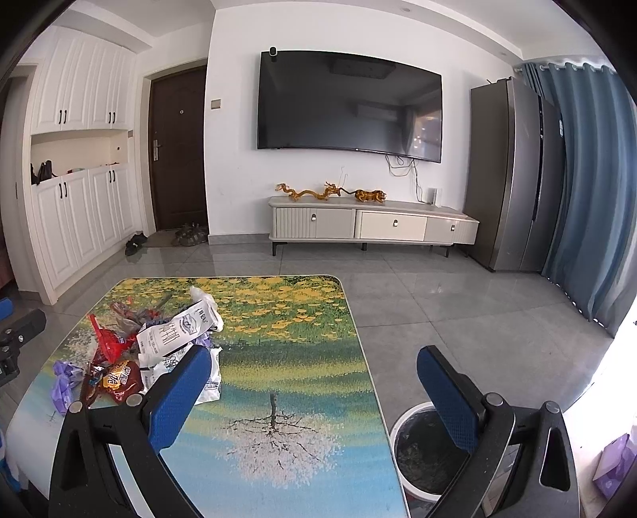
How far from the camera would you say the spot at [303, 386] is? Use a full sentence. The estimated depth of the spot at [303, 386] from the camera is 0.29 m.
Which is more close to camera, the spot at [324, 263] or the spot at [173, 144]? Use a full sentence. For the spot at [324, 263] versus the spot at [173, 144], closer to the camera is the spot at [324, 263].
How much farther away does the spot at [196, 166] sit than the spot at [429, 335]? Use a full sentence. The extra depth of the spot at [196, 166] over the spot at [429, 335] is 1.18 m.
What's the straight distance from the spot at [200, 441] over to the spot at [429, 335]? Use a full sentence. The spot at [200, 441] and the spot at [429, 335] sit about 1.09 m from each other.
